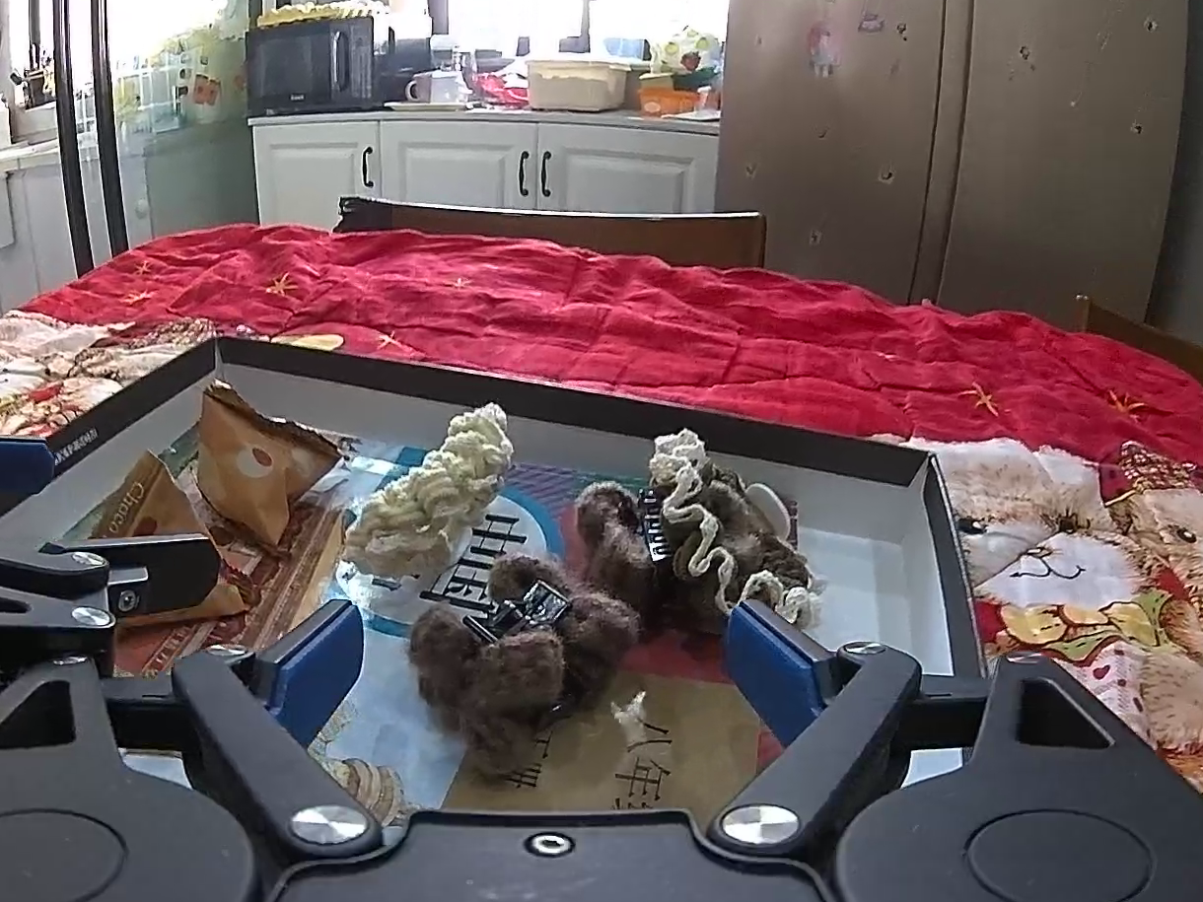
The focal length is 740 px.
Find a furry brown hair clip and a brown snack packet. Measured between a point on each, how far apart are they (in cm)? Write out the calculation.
Furry brown hair clip: at (528, 663), depth ≈ 16.2 cm
Brown snack packet: at (258, 463), depth ≈ 23.6 cm
Difference across the image ≈ 10.2 cm
Depth difference = 23.6 - 16.2 = 7.4 cm
Total distance = √(difference across the image² + depth difference²) = √(10.2² + 7.4²) = 12.6 cm
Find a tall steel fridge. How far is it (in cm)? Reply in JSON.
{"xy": [959, 9], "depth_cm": 97.7}
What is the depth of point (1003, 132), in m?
1.05
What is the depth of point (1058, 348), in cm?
43.3
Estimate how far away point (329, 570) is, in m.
0.24
